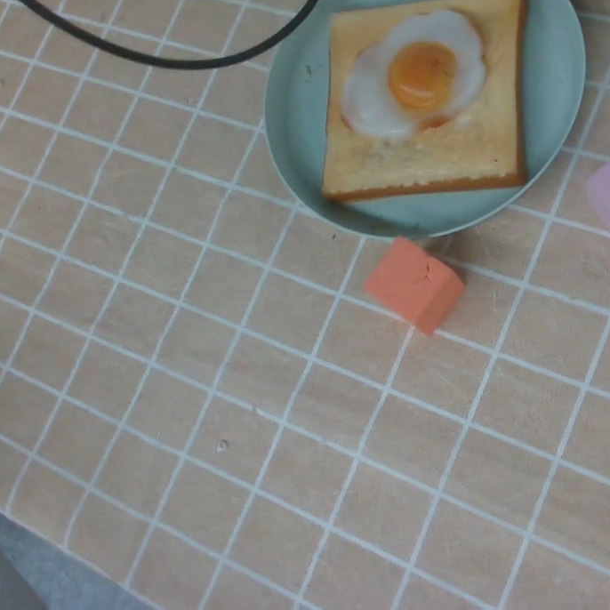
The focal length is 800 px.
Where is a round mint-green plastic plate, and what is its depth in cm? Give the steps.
Pixel: (420, 215)
Endpoints: (266, 103), (579, 103)
Span in pixels = 579 - 266 = 313 px
Physical span: about 18.4 cm
Depth = focal length * physical span / span in pixels = 800 * 18.4 / 313 = 47.0 cm
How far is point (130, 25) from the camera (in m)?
0.564
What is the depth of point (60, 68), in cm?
57.3
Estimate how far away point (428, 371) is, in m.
0.433
